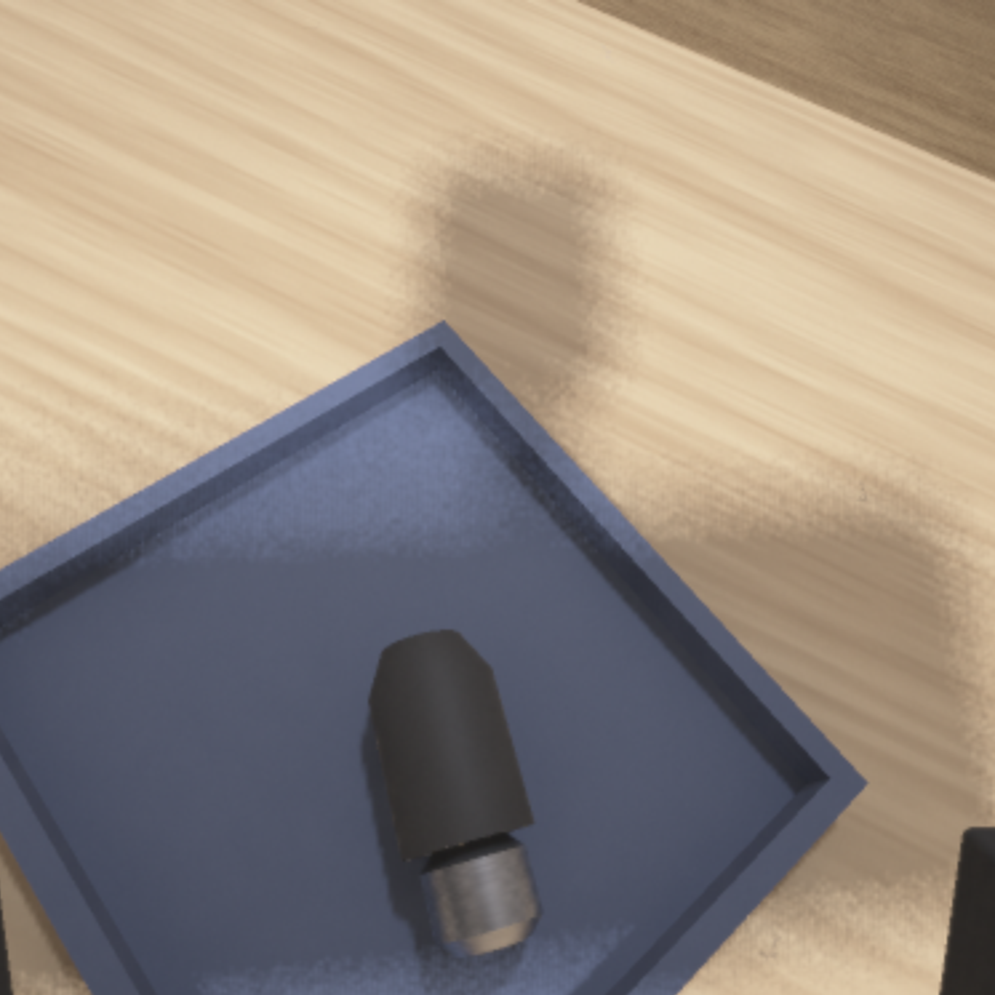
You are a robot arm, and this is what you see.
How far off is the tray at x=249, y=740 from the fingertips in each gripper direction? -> Left 3.7 centimetres; up 0.1 centimetres; forward 4.1 centimetres.
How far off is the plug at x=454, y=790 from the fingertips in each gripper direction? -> Left 0.3 centimetres; up 0.3 centimetres; forward 2.2 centimetres.
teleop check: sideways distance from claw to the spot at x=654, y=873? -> Right 2.9 centimetres.
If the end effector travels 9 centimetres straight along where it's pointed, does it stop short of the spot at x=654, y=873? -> No.
